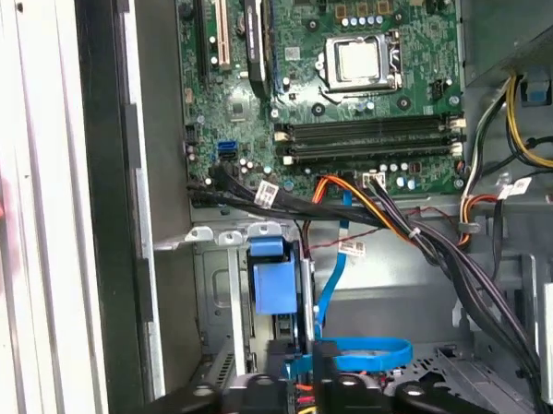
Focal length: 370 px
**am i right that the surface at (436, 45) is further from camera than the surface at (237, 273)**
Yes.

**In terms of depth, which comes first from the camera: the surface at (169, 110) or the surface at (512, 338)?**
surface at (512, 338)

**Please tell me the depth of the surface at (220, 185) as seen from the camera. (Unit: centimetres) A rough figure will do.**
31

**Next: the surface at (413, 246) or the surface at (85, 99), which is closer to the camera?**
surface at (85, 99)

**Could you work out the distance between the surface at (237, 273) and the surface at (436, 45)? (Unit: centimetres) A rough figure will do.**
27

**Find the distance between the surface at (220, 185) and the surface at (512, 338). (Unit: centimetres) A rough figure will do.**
23

